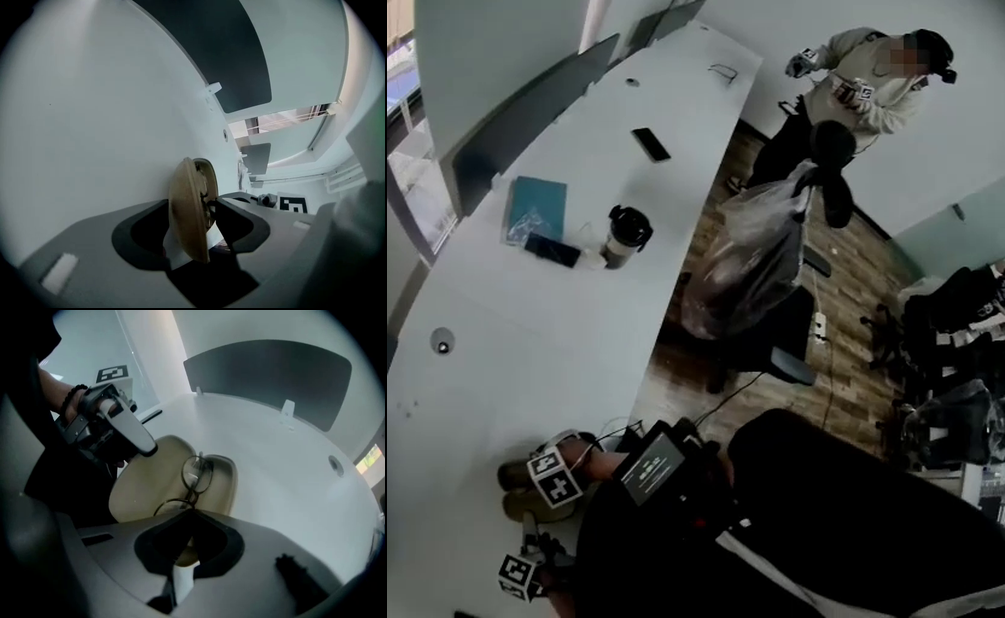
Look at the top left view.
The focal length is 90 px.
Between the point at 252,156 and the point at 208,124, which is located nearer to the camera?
the point at 208,124

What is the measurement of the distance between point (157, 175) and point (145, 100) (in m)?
0.099

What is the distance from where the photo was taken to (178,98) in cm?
16.8

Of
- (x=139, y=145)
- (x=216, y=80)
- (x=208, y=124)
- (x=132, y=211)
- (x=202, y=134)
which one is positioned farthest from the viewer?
(x=216, y=80)

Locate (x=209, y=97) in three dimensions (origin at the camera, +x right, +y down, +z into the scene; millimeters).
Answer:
(67, -221, 330)

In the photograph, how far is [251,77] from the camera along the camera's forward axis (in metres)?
0.279

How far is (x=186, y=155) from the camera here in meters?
0.159

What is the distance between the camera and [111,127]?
0.073 metres

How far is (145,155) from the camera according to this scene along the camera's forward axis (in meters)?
0.100

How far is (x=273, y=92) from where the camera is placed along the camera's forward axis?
1.386 feet

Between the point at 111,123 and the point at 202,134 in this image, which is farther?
the point at 202,134

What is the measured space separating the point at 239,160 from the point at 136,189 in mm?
590

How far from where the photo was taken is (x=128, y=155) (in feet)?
0.278

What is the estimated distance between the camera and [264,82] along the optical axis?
0.919 ft

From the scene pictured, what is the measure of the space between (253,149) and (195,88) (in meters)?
0.754

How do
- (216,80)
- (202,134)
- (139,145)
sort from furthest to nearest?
(216,80) → (202,134) → (139,145)

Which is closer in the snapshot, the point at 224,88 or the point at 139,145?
the point at 139,145

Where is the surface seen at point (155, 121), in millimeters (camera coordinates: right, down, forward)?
(-49, -43, 120)

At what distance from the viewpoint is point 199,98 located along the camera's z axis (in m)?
0.245

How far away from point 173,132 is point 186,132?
3.2 cm

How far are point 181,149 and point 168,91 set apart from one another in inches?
4.15

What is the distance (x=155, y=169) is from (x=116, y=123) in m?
0.066

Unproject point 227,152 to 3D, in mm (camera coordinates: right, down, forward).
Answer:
(139, -7, 369)
